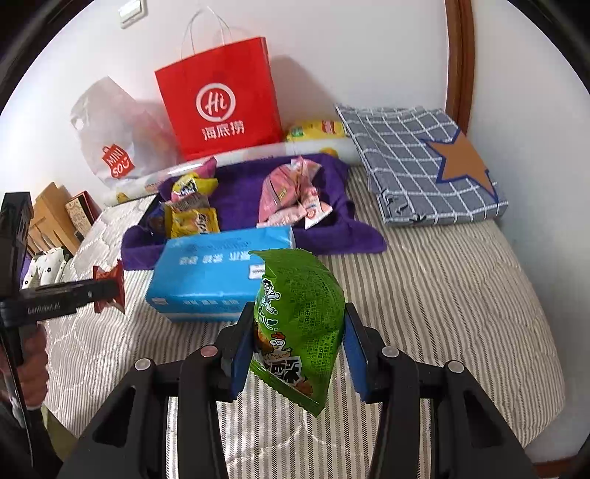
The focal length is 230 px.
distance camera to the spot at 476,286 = 222mm
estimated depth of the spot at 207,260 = 210mm
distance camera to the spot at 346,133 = 439mm
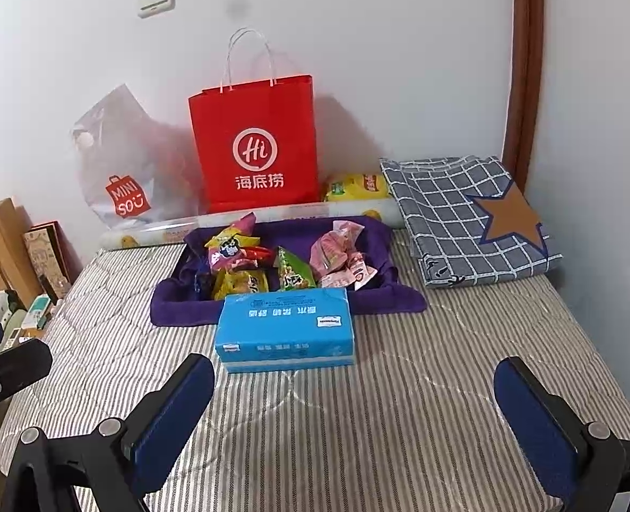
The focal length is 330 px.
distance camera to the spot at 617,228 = 384mm
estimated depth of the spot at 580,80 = 405mm
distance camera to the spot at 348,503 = 244mm
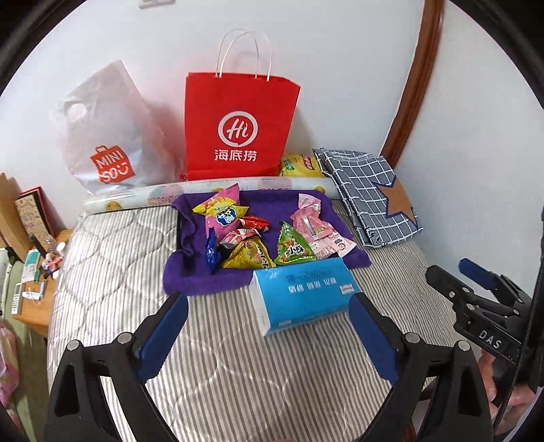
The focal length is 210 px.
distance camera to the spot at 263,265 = 345mm
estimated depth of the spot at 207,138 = 399mm
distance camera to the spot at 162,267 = 330mm
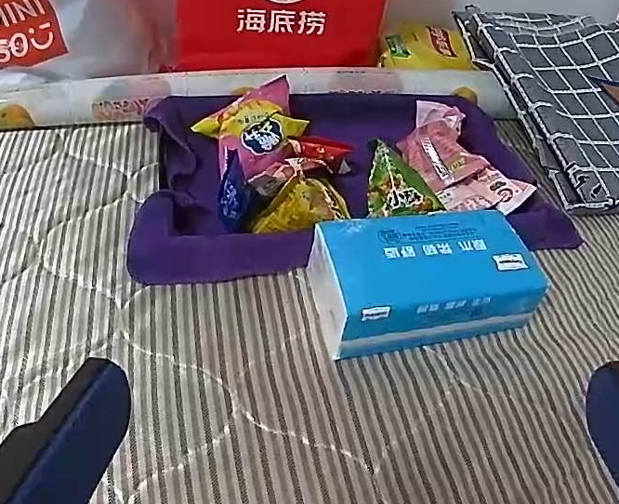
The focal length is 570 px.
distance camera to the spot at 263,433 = 348mm
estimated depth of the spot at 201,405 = 358mm
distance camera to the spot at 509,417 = 369mm
